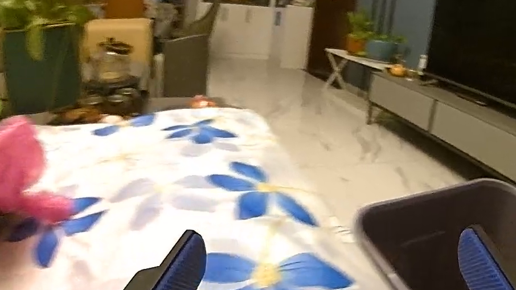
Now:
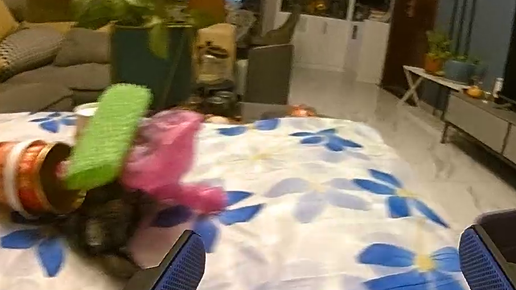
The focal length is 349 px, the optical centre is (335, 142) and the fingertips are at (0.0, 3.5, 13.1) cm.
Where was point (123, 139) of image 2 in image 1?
out of view
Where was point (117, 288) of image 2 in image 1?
out of view
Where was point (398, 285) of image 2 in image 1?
out of view
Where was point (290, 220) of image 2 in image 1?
[123, 227]
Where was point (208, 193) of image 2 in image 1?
[51, 202]
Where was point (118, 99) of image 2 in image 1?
out of view
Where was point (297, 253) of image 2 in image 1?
[121, 265]
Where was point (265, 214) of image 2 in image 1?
[103, 222]
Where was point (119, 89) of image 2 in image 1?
out of view
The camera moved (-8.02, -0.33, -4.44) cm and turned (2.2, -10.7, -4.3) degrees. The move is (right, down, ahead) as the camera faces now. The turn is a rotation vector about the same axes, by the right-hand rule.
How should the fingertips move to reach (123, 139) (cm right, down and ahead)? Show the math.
Same point in image 1: out of view, so can't triangulate
Depth ≈ 22.0 cm
Right of the camera ≈ -15.4 cm
Down from the camera ≈ -0.2 cm
From the fingertips = (right, down, depth) - fingertips = (-15.4, -0.2, 22.0) - (0.0, 3.5, 13.1) = (-15.4, -3.7, 8.9) cm
Between the fingers? no
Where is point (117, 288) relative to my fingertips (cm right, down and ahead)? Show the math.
Same point in image 1: out of view, so can't triangulate
Depth ≈ 19.4 cm
Right of the camera ≈ -15.4 cm
Down from the camera ≈ 10.2 cm
From the fingertips = (right, down, depth) - fingertips = (-15.4, 10.2, 19.4) - (0.0, 3.5, 13.1) = (-15.4, 6.7, 6.3) cm
Between the fingers? no
